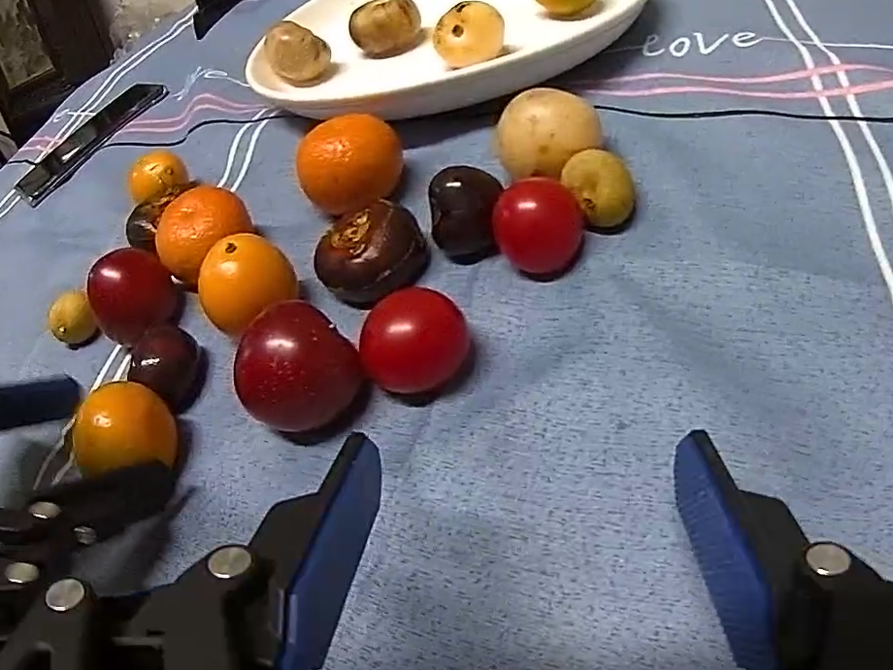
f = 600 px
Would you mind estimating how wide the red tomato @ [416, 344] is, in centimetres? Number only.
3.2

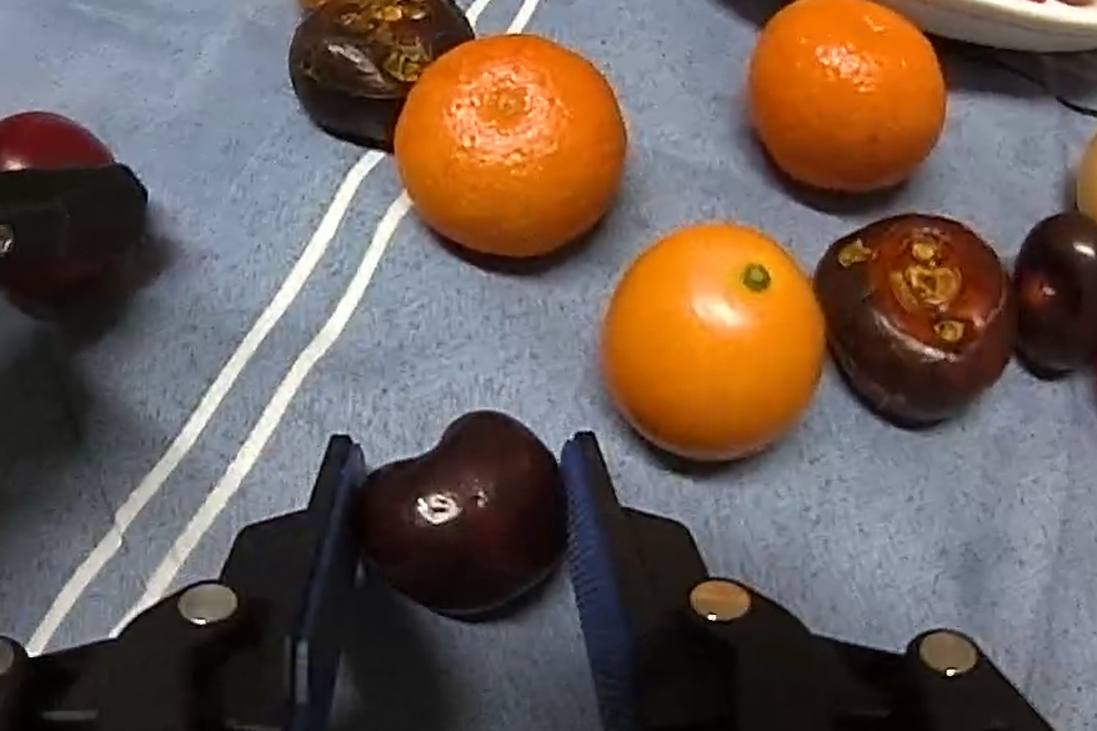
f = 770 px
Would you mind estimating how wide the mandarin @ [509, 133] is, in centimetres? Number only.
4.3

